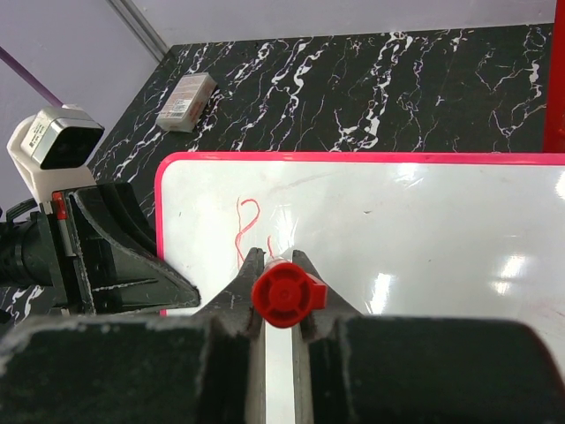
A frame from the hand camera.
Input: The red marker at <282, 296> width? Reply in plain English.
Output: About 1.4 centimetres.
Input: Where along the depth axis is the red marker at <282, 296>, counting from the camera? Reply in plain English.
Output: Estimated at 8.1 centimetres.
